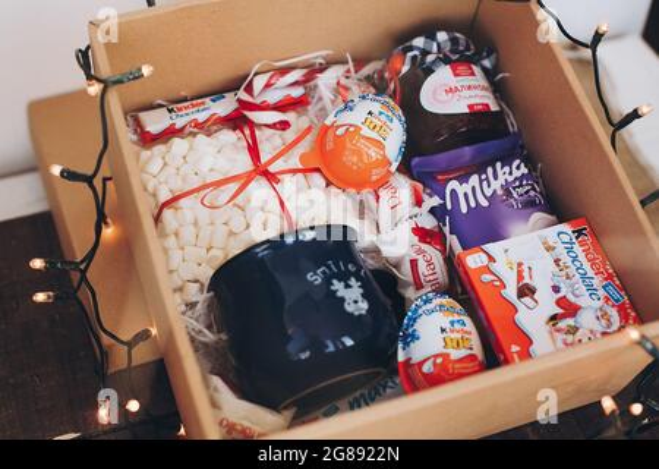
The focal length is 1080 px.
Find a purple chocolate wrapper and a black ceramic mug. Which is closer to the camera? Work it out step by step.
Purple chocolate wrapper: at (485, 192), depth ≈ 60.4 cm
Black ceramic mug: at (303, 318), depth ≈ 52.3 cm
Depths: 52.3 < 60.4
Closer: black ceramic mug
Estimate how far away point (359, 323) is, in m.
0.527
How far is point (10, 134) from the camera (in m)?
0.685
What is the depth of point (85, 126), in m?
0.663
